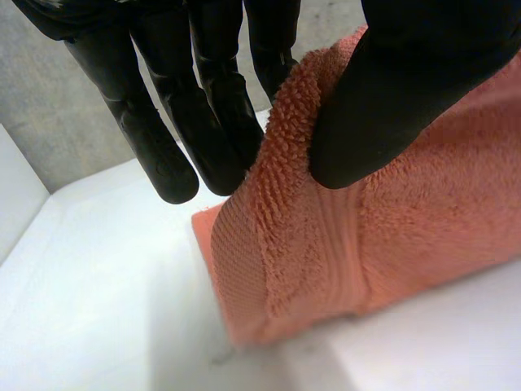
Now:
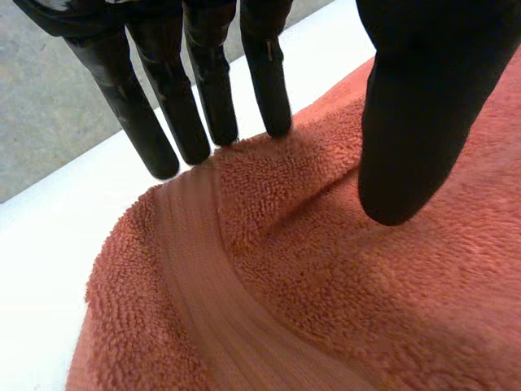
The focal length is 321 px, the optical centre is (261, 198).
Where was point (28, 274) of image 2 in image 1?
[134, 219]
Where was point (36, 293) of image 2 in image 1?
[140, 230]
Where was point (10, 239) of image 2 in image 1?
[117, 195]
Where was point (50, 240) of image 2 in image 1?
[147, 201]
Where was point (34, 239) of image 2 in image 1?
[135, 198]
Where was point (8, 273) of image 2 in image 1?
[119, 215]
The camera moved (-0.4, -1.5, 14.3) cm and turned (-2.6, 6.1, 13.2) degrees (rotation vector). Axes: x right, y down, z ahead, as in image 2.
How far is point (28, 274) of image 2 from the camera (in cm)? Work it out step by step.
Same point in image 1: (134, 219)
Lens distortion: small
With the camera's turn undone = (134, 219) rotated by (2.6, -6.1, -13.2) degrees = (101, 239)
Parallax in x = 101 - 28 = 73 px
Pixels from centre = 101 - 261 = -160 px
Depth = (focal length * move right - pixels from centre * move ahead) / parallax = (321 * (-0.4) - (-160) * 14.3) / 73 = (-128.4 - (-2288)) / 73 = 2159.6 / 73 = 29.6 cm
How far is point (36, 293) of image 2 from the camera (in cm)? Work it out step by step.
Same point in image 1: (140, 230)
Lens distortion: small
With the camera's turn undone = (140, 230) rotated by (2.6, -6.1, -13.2) degrees = (110, 248)
Parallax in x = 110 - 36 = 74 px
Pixels from centre = 110 - 261 = -151 px
Depth = (focal length * move right - pixels from centre * move ahead) / parallax = (321 * (-0.4) - (-151) * 14.3) / 74 = (-128.4 - (-2159.3)) / 74 = 2030.9 / 74 = 27.4 cm
